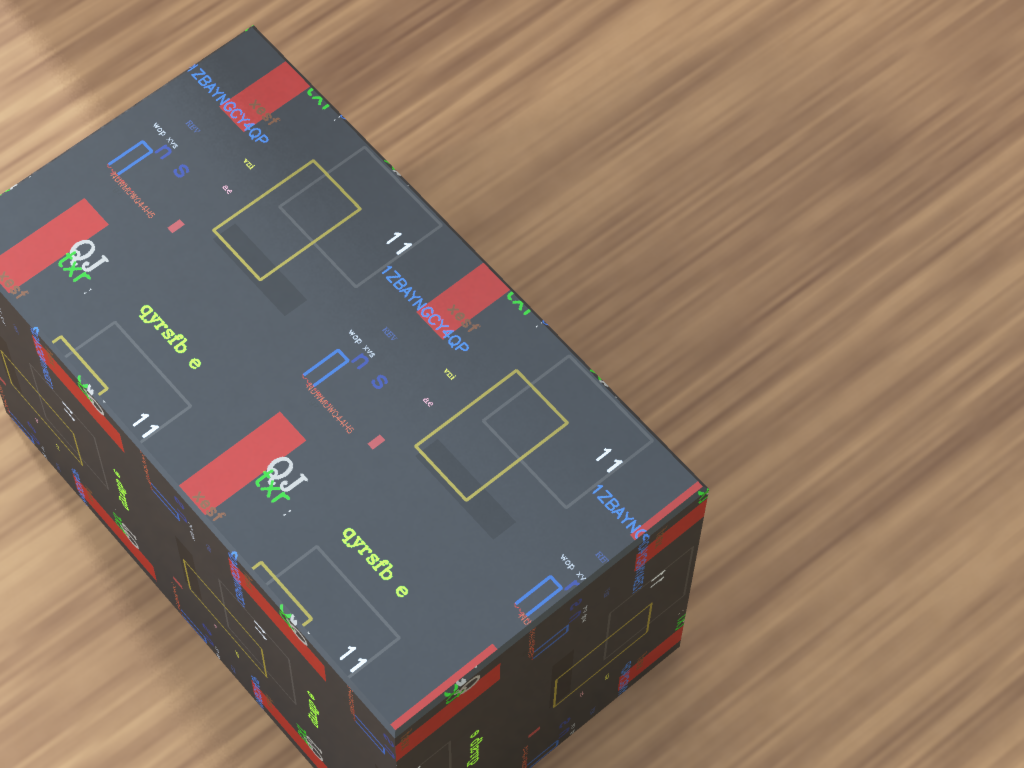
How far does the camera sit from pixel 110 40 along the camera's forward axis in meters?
0.574

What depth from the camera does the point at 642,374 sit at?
21.21 inches

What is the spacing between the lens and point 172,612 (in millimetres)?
513

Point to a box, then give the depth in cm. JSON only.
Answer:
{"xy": [336, 429], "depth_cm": 45.2}

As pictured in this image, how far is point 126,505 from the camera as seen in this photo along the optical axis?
0.490m

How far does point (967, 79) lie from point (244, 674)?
20.3cm

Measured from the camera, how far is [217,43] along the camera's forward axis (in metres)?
0.574

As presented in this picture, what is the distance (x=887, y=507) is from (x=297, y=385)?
132 mm

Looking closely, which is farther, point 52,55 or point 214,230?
point 52,55

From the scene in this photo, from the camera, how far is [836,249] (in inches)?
21.77

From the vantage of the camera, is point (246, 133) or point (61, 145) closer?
point (246, 133)

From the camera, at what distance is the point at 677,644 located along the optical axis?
508 millimetres

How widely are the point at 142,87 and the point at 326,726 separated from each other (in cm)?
16.6

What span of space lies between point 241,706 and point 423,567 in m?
0.079

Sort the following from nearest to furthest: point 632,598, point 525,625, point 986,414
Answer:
point 525,625
point 632,598
point 986,414

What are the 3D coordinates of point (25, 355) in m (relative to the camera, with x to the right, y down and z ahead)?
(-0.087, -0.005, 0.481)

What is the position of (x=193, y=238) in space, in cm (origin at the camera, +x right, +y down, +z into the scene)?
(-5.6, -2.5, 46.9)

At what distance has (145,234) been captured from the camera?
1.540 feet
